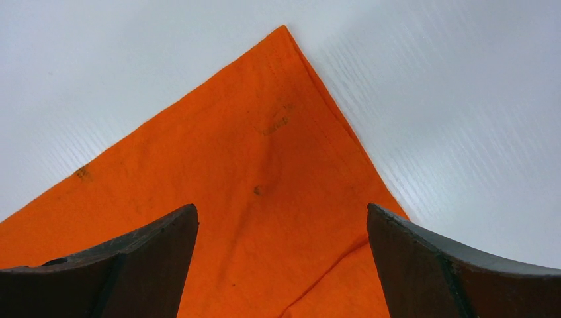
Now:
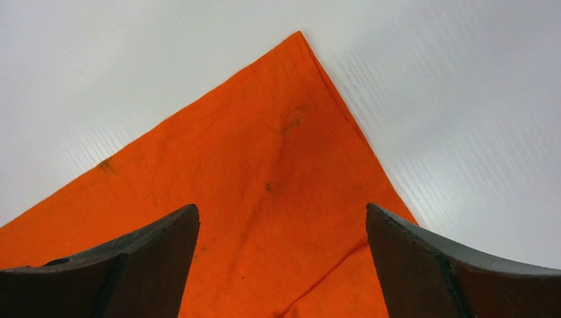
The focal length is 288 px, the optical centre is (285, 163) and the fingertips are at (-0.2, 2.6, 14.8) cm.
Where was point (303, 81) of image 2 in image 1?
[289, 79]
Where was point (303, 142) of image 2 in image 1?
[291, 142]
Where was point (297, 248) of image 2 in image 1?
[288, 252]
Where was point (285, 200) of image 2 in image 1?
[274, 203]
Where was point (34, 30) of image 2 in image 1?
out of view
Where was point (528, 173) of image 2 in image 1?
[523, 168]
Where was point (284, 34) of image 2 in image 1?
[268, 29]
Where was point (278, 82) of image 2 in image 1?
[262, 80]
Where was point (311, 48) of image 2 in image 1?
[296, 43]
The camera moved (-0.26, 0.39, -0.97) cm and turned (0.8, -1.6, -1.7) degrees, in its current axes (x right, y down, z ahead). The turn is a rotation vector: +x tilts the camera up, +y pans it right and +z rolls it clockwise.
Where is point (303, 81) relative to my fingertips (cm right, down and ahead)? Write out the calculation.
In image 1: (289, 79)
Lens distortion: small
With the camera's turn undone = (289, 79) rotated by (-0.8, 1.6, 1.7) degrees = (299, 84)
Parallax in x = 299 - 303 = -4 px, too small to triangulate
Depth by eye: about 20.2 cm
Right of the camera = (x - centre x) * depth / focal length = (303 - 285) * 20.2 / 288 = 1.3 cm
Down from the camera = (y - centre y) * depth / focal length = (81 - 163) * 20.2 / 288 = -5.8 cm
From the fingertips = (right, down, depth) - fingertips = (1.3, -5.8, 20.2) - (-0.2, 2.6, 14.8) = (1.5, -8.4, 5.4) cm
Between the fingers? no
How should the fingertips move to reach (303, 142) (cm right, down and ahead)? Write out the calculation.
In image 1: (291, 142)
Lens distortion: small
With the camera's turn undone = (291, 142) rotated by (-0.8, 1.6, 1.7) degrees = (300, 146)
Parallax in y = 146 - 142 = 4 px, too small to triangulate
Depth by eye: about 20.9 cm
Right of the camera = (x - centre x) * depth / focal length = (303 - 285) * 20.9 / 288 = 1.3 cm
Down from the camera = (y - centre y) * depth / focal length = (142 - 163) * 20.9 / 288 = -1.5 cm
From the fingertips = (right, down, depth) - fingertips = (1.3, -1.5, 20.9) - (-0.2, 2.6, 14.8) = (1.5, -4.1, 6.1) cm
Between the fingers? no
